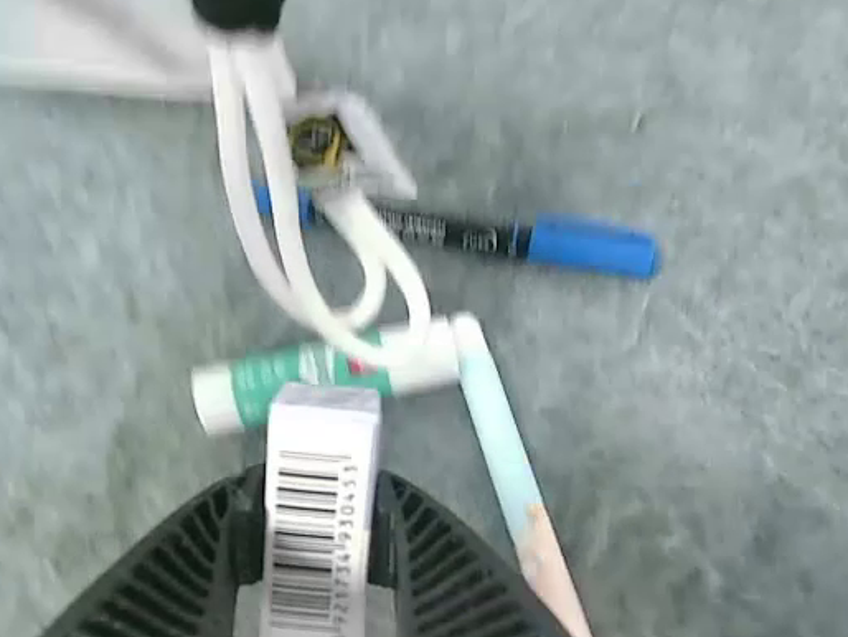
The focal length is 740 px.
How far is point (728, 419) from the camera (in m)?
0.23
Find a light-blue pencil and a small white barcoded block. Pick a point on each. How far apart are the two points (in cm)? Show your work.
Light-blue pencil: pixel (515, 495), depth ≈ 21.7 cm
Small white barcoded block: pixel (310, 545), depth ≈ 12.3 cm
Difference across the image ≈ 5.3 cm
Depth difference = 21.7 − 12.3 = 9.4 cm
Straight-line distance = √(difference across the image² + depth difference²) = √(5.3² + 9.4²) = 10.8 cm
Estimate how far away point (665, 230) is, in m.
0.24
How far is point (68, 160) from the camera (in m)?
0.27
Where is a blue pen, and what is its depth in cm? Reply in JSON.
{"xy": [484, 238], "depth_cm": 24.1}
